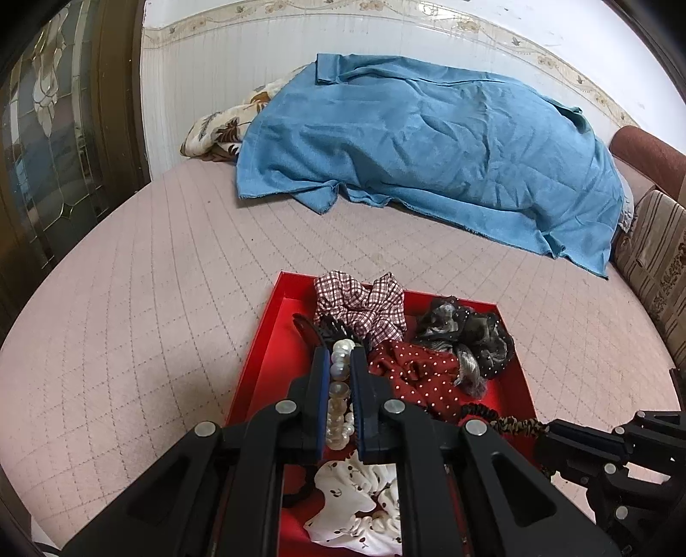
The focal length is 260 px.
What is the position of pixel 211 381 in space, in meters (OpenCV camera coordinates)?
(-0.108, 0.079, 0.192)

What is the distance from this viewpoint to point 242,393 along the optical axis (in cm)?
16.4

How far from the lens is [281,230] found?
0.378 meters

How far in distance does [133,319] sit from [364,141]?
0.460 metres

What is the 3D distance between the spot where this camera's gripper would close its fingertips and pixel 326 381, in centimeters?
3.2

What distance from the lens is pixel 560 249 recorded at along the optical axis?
0.444 meters

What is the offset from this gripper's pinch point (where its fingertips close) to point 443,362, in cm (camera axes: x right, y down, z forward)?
(7.4, 1.9, 4.3)

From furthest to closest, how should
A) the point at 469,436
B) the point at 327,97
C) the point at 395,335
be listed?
the point at 327,97
the point at 395,335
the point at 469,436

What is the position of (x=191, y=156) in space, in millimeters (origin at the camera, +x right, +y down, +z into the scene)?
(-411, -364, 580)

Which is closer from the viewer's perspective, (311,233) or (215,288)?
(215,288)

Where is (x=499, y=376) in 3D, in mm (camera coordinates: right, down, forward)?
(159, 89, 219)

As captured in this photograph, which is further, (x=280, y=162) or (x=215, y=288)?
(x=280, y=162)

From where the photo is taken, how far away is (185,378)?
188 mm

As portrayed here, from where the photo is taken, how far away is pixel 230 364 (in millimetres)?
208

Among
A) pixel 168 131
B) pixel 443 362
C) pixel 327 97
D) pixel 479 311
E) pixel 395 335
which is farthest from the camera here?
pixel 168 131

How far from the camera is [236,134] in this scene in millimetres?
484

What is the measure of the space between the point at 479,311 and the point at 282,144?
0.452m

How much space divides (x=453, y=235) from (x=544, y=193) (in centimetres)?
26.9

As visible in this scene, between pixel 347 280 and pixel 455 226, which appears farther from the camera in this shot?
pixel 455 226

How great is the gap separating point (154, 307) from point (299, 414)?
0.254m

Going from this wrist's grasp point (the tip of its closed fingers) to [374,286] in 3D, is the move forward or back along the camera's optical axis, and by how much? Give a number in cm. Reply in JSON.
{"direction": "forward", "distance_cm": 10.2}

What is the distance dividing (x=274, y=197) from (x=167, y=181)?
307 millimetres

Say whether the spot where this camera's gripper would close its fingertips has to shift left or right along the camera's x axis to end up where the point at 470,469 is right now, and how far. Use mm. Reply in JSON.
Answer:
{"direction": "right", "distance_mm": 35}

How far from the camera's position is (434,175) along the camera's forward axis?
0.453 metres

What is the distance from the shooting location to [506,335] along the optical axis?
0.656ft

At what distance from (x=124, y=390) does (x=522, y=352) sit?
0.421 metres

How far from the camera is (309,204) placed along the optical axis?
1.410 ft
